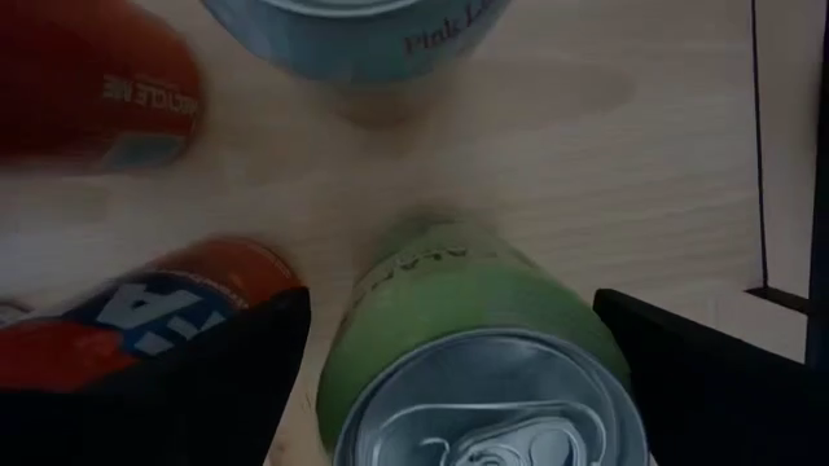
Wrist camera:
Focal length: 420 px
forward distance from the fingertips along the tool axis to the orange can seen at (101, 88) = 2 cm.
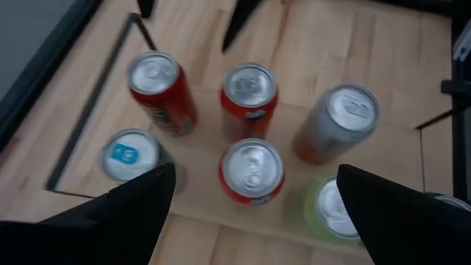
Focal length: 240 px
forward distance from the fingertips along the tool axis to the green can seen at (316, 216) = 7 cm.
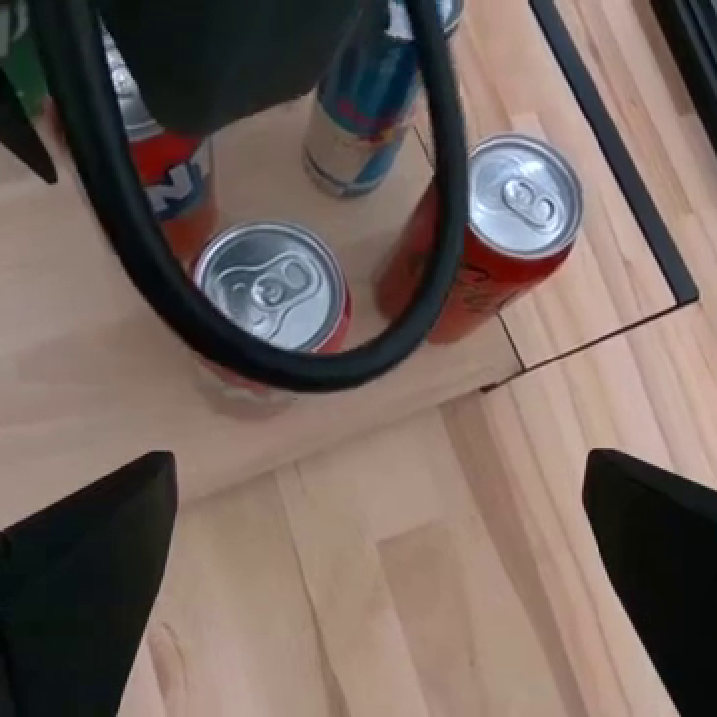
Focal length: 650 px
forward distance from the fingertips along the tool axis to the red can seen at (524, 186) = 17 cm.
